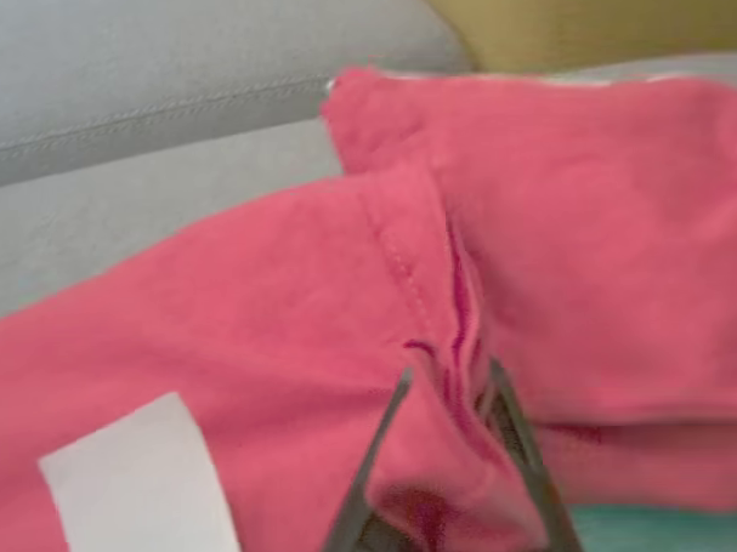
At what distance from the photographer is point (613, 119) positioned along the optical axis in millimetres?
172

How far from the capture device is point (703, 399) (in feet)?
0.368

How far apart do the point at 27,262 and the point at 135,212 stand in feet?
0.141

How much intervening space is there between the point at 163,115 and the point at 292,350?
381 mm

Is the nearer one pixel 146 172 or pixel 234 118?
pixel 146 172

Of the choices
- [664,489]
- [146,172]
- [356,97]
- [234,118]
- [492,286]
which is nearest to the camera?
[664,489]

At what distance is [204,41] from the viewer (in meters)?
0.490

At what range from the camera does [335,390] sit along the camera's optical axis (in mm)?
115

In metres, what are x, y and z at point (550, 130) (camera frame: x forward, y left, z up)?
(0.170, -0.052, 0.041)

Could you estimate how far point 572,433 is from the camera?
123 mm

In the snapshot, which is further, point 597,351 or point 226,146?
point 226,146

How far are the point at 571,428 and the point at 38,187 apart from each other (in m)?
0.272

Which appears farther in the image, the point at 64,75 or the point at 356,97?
the point at 64,75

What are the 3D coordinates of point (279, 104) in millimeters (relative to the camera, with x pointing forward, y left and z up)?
(466, 63, 125)

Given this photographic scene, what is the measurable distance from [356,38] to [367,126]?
0.338m

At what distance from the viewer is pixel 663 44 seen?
43.5 centimetres

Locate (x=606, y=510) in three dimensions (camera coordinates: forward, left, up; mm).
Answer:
(124, -53, -52)

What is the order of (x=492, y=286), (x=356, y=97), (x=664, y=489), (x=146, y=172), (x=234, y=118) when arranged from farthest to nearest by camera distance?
1. (x=234, y=118)
2. (x=146, y=172)
3. (x=356, y=97)
4. (x=492, y=286)
5. (x=664, y=489)

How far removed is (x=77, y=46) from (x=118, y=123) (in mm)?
95

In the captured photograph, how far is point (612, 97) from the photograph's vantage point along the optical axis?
18.4 cm

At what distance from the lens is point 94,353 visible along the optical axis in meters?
0.142

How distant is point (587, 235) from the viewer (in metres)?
0.142

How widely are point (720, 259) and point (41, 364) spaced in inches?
6.16
